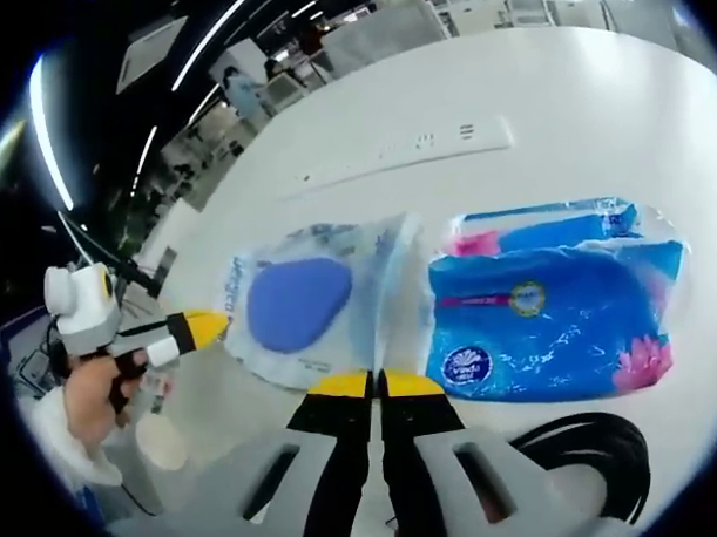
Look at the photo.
depth to the pouch at column 313, row 315 - 164 millimeters
measured depth of the tissue pack at column 553, row 319 - 85 millimeters
range the tissue pack at column 553, row 319 to pixel column 196, row 156 - 5453 millimeters
sensor-to-pixel column 518, row 232 distance - 119 millimeters
